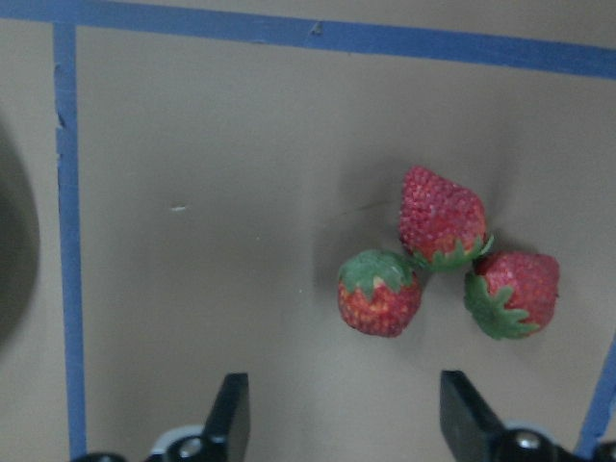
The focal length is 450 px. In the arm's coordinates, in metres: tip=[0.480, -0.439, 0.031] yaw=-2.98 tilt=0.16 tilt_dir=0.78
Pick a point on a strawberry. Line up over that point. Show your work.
Strawberry: at (512, 286)
Where the gripper would land: (348, 347)
Offset right in the picture ≈ 0.057 m
Offset up in the picture ≈ 0.039 m
Picture right, in the arm's axes = (cos(yaw), sin(yaw)) = (cos(-2.98), sin(-2.98)) = (-0.987, -0.161)
Picture up, in the arm's axes = (-sin(yaw), cos(yaw)) = (0.161, -0.987)
Move = offset right × picture right + offset up × picture up = 0.057 × (-0.987, -0.161) + 0.039 × (0.161, -0.987) = (-0.050, -0.048) m
Target = tip + move = (0.480, -0.439) + (-0.050, -0.048) = (0.430, -0.487) m
Length of the move = √((-0.050)² + (-0.048)²) = 0.069 m
Lined up before moving (within 0.02 m)? 0.069 ≥ 0.02, so no
